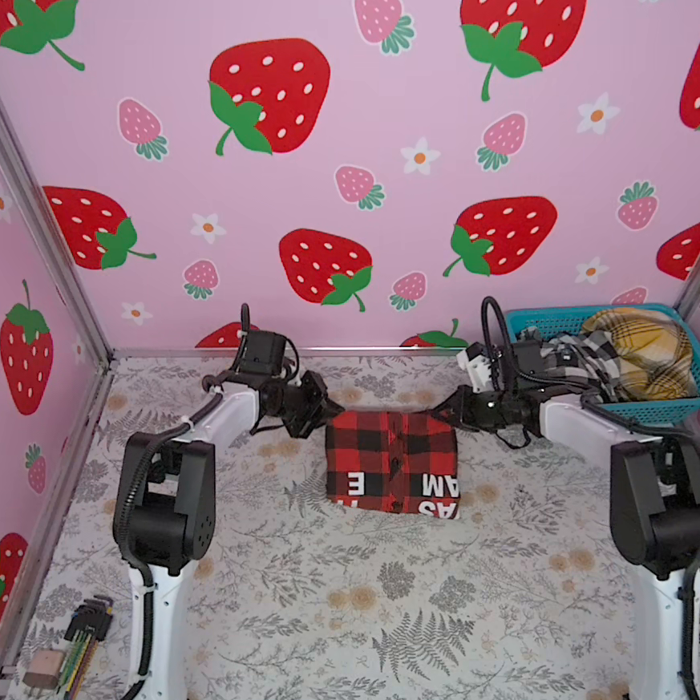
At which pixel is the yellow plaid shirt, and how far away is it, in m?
(656, 354), 1.086 m
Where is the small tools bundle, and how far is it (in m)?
(90, 625), 0.853 m
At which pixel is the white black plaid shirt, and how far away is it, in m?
(588, 358), 1.100 m
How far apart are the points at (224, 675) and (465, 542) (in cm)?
42.2
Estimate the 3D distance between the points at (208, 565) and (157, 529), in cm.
35.7
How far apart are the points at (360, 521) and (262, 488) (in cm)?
18.2
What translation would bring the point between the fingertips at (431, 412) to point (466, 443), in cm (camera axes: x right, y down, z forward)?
7.1, 5.8, 5.4
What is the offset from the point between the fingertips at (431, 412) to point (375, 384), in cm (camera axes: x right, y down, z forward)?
-9.3, -5.6, 14.7
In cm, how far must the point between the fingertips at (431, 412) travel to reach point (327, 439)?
19.6
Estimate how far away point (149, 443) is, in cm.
61.8
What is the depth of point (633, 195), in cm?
100.6
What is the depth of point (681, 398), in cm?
105.3
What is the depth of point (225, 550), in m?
0.95
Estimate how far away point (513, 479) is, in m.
1.04
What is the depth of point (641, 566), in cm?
61.6
